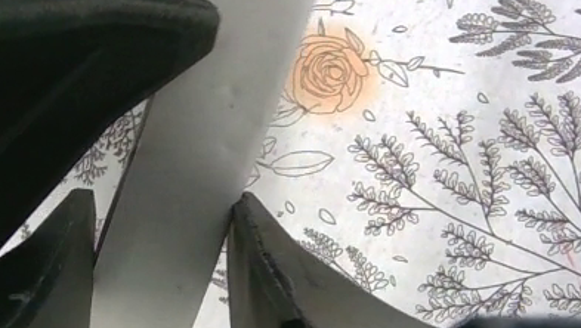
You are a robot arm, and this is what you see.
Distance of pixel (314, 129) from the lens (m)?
Estimated at 0.220 m.
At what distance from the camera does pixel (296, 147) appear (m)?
Roughly 0.220 m.
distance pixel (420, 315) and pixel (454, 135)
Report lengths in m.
About 0.064 m apart.
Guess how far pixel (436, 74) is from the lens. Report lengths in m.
Depth: 0.223 m.
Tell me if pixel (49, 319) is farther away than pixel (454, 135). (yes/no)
No
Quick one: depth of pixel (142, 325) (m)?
I'd say 0.138 m.
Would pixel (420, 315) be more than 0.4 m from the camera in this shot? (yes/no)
No
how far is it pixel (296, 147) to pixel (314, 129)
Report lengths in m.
Just about 0.008 m.
